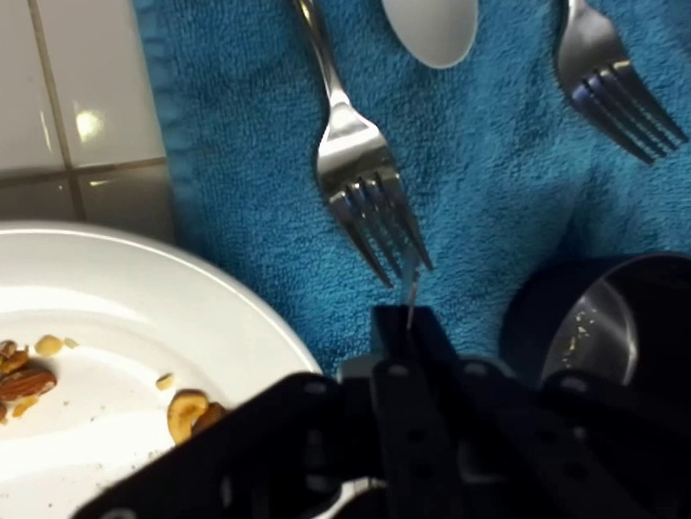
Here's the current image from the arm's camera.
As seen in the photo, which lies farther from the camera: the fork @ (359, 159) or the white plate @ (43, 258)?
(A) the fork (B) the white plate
(A)
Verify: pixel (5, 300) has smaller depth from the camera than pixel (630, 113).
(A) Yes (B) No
(A)
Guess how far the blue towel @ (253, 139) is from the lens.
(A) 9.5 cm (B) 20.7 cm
(B)
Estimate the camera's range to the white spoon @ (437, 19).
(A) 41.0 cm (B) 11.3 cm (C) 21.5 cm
(C)
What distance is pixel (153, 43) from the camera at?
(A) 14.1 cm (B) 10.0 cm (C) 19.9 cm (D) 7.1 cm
(C)
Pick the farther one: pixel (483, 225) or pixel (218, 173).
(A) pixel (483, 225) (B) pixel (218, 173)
(A)
